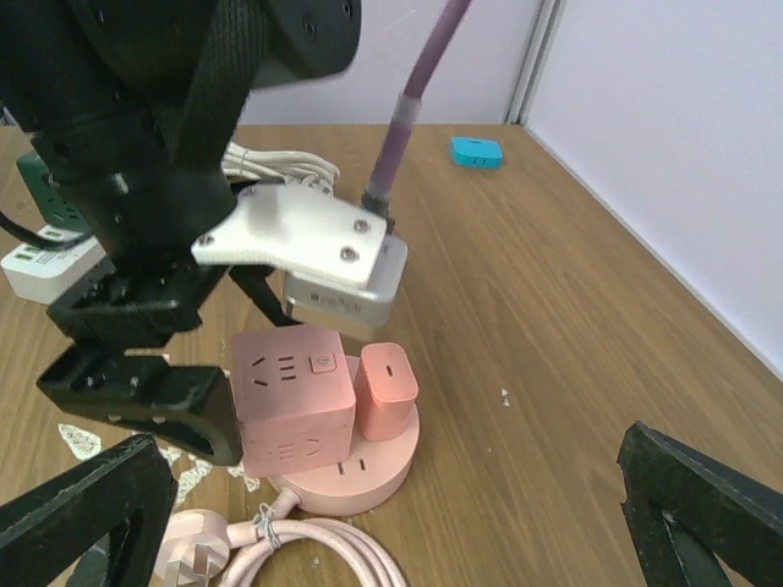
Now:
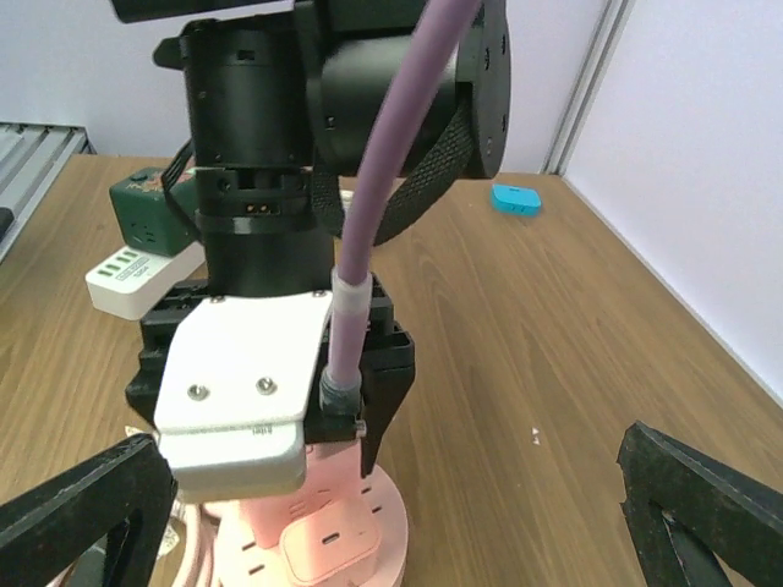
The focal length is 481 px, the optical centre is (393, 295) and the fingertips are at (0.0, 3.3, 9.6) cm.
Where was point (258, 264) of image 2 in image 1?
[147, 222]
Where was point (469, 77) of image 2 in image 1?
out of view
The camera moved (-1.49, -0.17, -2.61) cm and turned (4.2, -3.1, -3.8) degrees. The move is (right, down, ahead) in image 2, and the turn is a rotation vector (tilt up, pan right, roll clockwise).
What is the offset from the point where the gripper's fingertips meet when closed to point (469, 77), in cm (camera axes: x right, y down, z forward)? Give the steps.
Same point in image 1: out of view, so can't triangulate
Estimated depth ≈ 13.7 cm
Right of the camera = (x - centre x) × depth / focal length = (469 - 393) × 13.7 / 481 = 2.2 cm
Down from the camera = (y - centre y) × depth / focal length = (77 - 295) × 13.7 / 481 = -6.2 cm
Offset = (right, down, depth) - fingertips = (2.2, -6.2, 13.7) - (0.0, 3.3, 9.6) = (2.2, -9.5, 4.1) cm
Between the fingers? no
